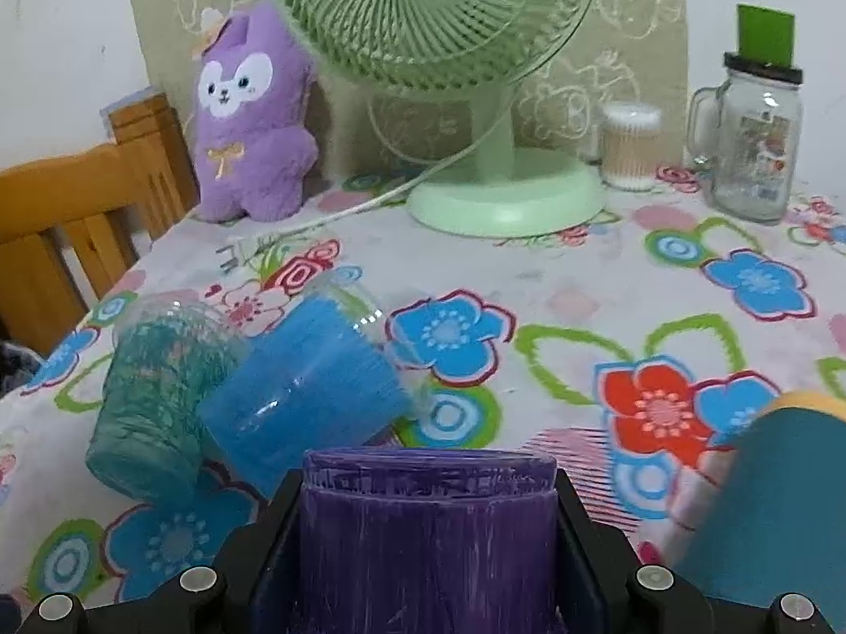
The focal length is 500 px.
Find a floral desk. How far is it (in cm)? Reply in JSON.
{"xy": [592, 318], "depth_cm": 27.9}
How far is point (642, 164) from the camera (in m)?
0.41
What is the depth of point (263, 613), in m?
0.07
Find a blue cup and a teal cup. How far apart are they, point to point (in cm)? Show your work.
Blue cup: pixel (308, 408), depth: about 18.3 cm
Teal cup: pixel (155, 415), depth: about 18.7 cm
Gap in the image plane: about 6.9 cm
Depth gap = 18.7 - 18.3 = 0.4 cm
Straight-line distance = sqrt(gap in the image plane^2 + depth gap^2) = sqrt(6.9^2 + 0.4^2) = 6.9 cm
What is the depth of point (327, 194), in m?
0.49
